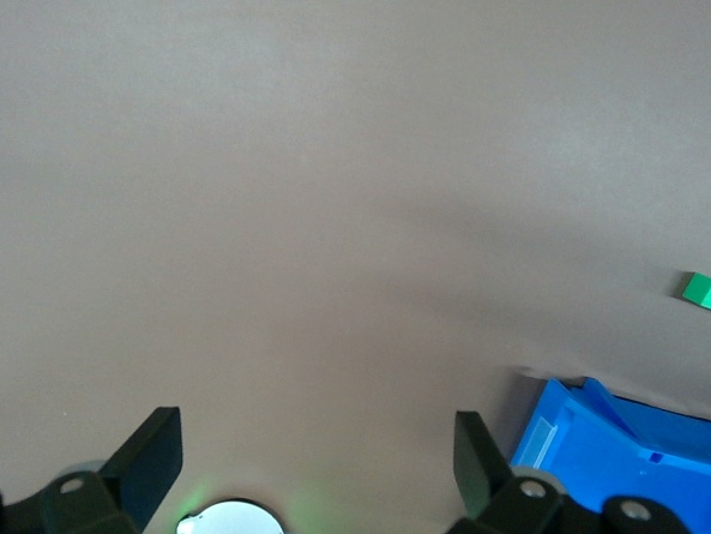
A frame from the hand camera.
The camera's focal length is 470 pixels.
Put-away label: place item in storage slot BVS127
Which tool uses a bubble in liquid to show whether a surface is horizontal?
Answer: A spirit level
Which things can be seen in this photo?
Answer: There is a blue plastic container, a small green block, a rounded white object and two black gripper fingers on a plain pale surface.
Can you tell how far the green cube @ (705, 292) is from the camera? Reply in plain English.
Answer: The depth of the green cube @ (705, 292) is 22.1 inches.
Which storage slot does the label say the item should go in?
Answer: BVS127
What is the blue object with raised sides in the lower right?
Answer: It is a plastic container, like a tray or bin.
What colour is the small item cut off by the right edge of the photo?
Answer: Green
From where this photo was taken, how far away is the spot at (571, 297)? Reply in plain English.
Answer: The spot at (571, 297) is at a depth of 23.2 inches.
